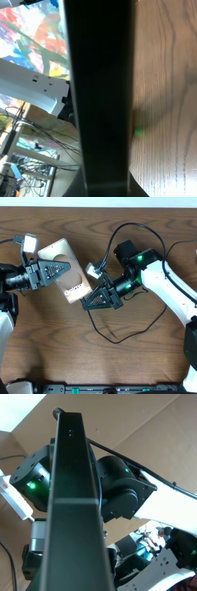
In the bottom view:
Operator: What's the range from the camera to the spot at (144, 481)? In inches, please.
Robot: Looks like 10.4 inches.
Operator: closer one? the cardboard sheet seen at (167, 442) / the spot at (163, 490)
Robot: Should be the spot at (163, 490).
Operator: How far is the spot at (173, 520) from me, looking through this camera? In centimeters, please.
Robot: It's roughly 31.7 centimeters from the lens.
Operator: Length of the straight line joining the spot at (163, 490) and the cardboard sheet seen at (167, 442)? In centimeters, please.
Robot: Approximately 71.7 centimeters.
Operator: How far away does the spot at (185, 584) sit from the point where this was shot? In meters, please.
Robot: Its depth is about 0.451 meters.
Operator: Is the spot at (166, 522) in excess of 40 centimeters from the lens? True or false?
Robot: false
